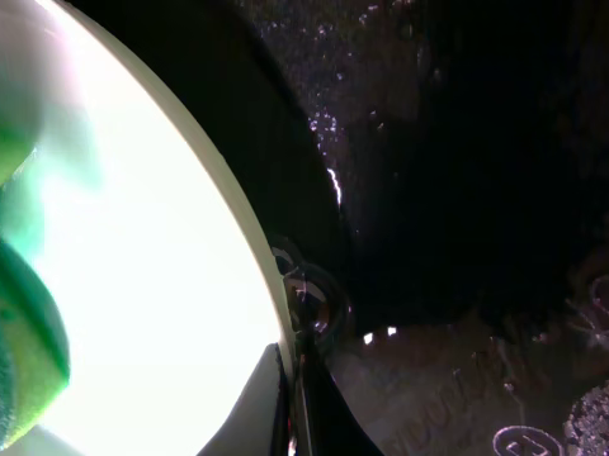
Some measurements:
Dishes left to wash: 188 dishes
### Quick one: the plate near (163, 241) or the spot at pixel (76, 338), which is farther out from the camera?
spot at pixel (76, 338)

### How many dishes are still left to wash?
There are 188 dishes left to wash.

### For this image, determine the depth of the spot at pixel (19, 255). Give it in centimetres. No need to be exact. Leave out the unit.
12

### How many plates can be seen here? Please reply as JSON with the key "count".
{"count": 1}

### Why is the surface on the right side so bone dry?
It isn't dry; the dark surface on the right looks wet and shiny.

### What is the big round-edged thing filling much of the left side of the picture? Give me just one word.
Plate

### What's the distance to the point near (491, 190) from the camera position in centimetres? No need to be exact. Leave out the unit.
7

